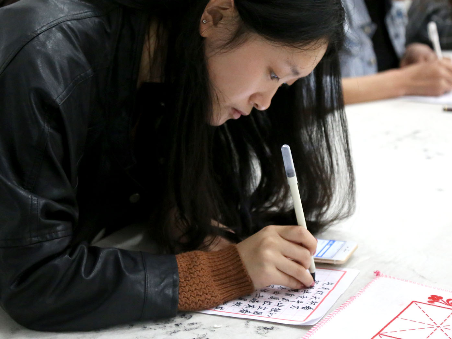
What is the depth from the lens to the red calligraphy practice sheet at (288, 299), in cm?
87.7
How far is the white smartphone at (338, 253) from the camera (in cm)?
99.8
